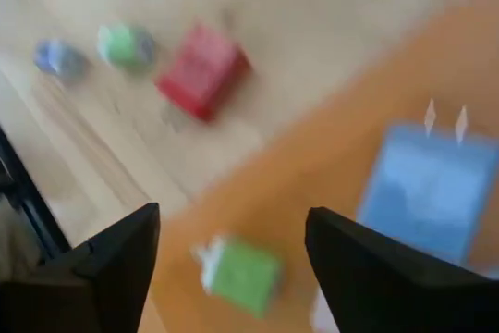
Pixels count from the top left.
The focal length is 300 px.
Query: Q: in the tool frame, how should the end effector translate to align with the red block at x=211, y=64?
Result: 0.3 inches left, then 1.9 inches up.
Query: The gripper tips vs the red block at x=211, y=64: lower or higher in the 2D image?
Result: Lower.
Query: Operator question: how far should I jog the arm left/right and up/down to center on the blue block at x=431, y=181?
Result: 3.6 inches right, then 0.0 inches up.
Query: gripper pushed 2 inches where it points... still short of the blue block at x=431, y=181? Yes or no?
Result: No.
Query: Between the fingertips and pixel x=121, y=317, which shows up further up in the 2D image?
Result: The fingertips.
